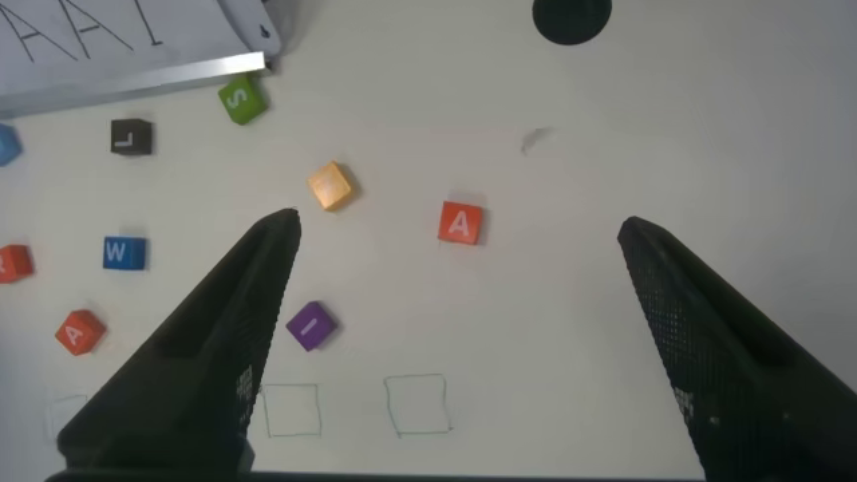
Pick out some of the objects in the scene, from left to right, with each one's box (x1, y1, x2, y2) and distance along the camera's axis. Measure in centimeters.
small whiteboard: [0, 0, 280, 118], 36.8 cm
orange cube: [55, 311, 106, 356], 39.0 cm
blue letter cube: [103, 237, 147, 270], 38.4 cm
black letter cube: [111, 119, 153, 155], 38.4 cm
green letter cube: [218, 75, 268, 125], 36.6 cm
purple letter cube: [287, 301, 336, 351], 35.3 cm
orange cube: [308, 161, 354, 212], 35.2 cm
orange cube: [438, 202, 482, 245], 33.5 cm

